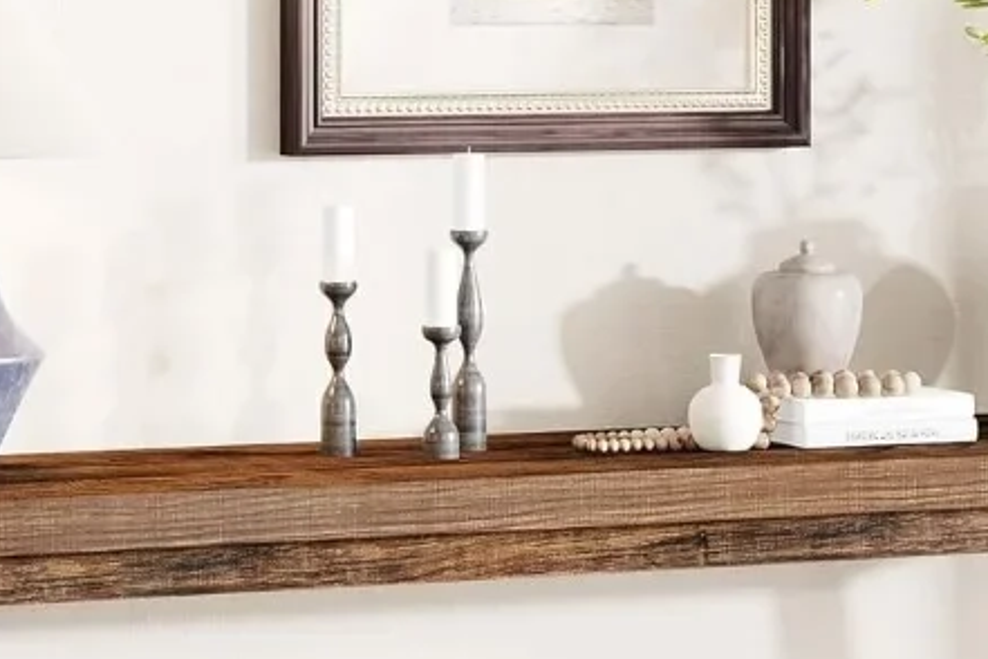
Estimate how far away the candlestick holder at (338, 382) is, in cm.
373.6
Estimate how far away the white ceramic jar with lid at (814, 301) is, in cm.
393.6
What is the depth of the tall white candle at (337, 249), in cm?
373.6
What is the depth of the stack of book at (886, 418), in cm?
381.1
